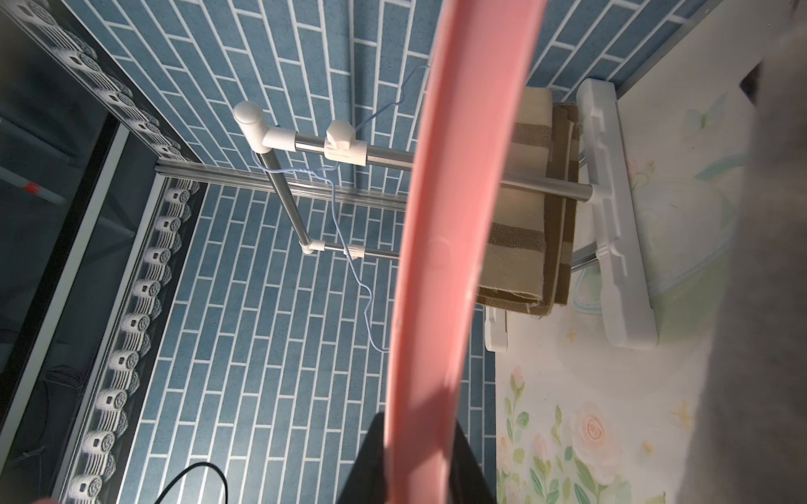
Is the tan checked cloth at (525, 275) less than 100 millimeters away from the gripper tips or not?
Answer: No
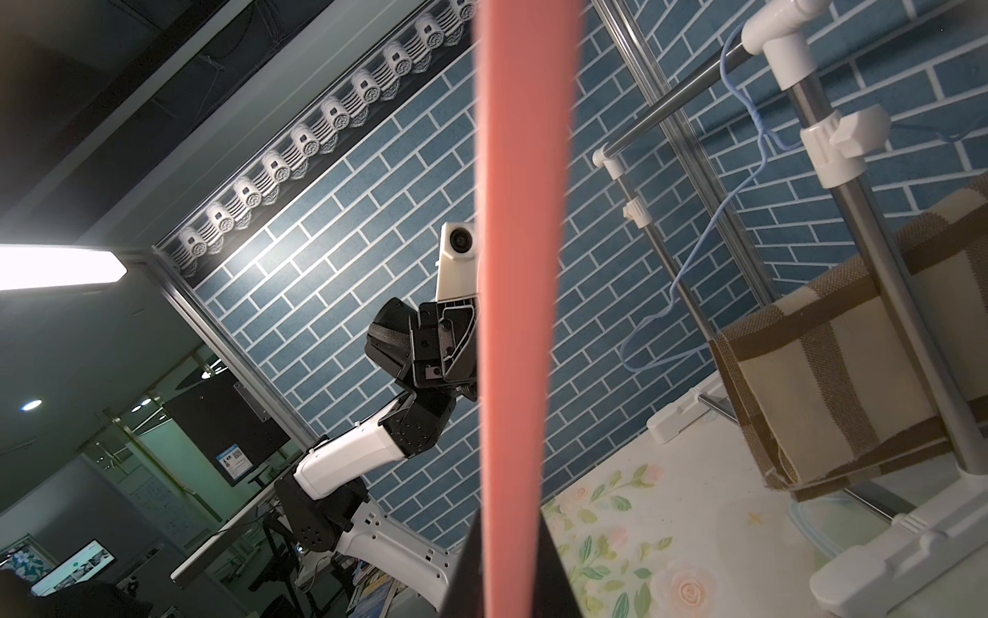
Is the tan checked cloth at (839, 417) less than 900 millimeters away from the gripper tips or not?
Answer: Yes
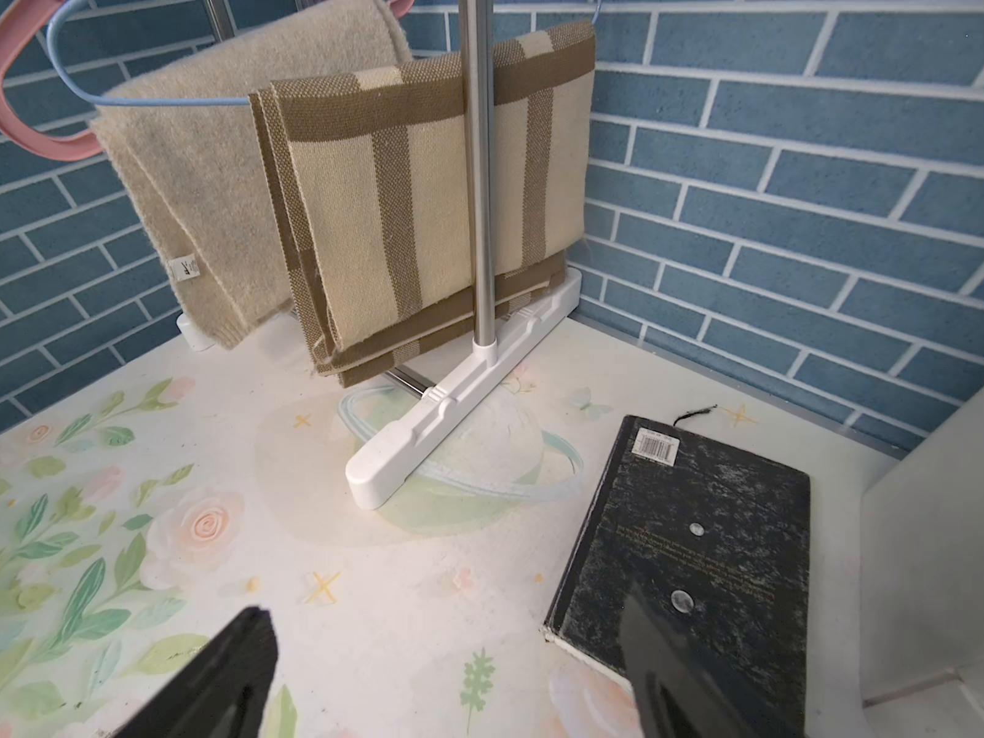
Is the black book at (696, 526) less than 200 millimeters away from the gripper tips or not?
Answer: No
